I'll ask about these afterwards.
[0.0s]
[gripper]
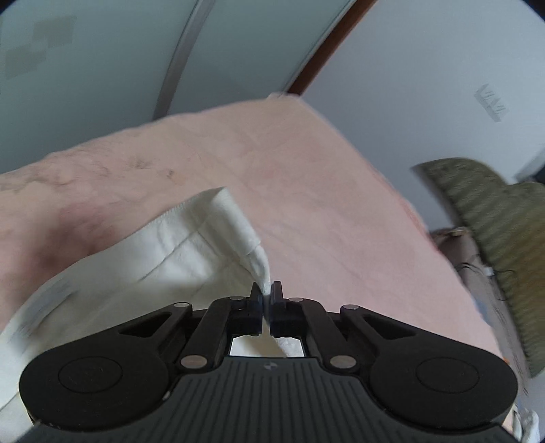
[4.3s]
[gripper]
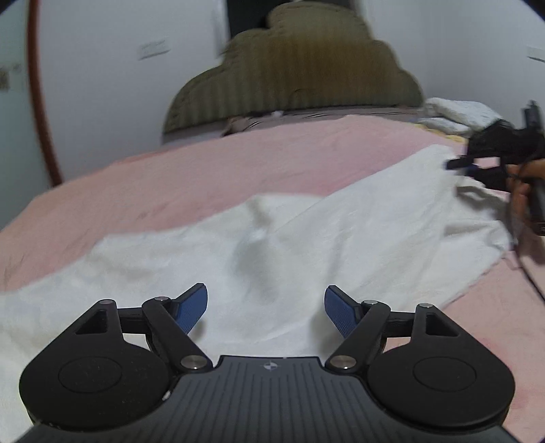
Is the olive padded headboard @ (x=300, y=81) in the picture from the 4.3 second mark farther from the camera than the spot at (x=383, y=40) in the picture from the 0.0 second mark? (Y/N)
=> Y
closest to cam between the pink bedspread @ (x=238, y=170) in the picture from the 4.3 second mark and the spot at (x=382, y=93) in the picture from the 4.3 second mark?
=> pink bedspread @ (x=238, y=170) in the picture from the 4.3 second mark
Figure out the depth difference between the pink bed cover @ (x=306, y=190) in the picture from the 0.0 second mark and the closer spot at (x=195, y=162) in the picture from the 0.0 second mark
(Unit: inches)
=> 2.9
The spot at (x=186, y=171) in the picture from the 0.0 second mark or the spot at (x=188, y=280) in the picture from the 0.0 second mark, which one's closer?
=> spot at (x=188, y=280) in the picture from the 0.0 second mark
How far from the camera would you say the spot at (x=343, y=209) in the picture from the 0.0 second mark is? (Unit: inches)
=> 13.5
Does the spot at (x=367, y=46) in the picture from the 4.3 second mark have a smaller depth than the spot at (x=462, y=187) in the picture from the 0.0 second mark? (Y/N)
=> N
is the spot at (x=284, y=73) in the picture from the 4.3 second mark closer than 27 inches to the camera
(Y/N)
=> N
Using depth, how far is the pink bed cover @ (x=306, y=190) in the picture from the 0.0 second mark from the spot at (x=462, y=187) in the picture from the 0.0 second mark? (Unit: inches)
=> 45.6
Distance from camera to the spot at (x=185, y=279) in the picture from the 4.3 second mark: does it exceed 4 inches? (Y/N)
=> Y
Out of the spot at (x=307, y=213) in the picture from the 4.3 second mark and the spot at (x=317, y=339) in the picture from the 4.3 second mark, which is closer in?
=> spot at (x=317, y=339) in the picture from the 4.3 second mark
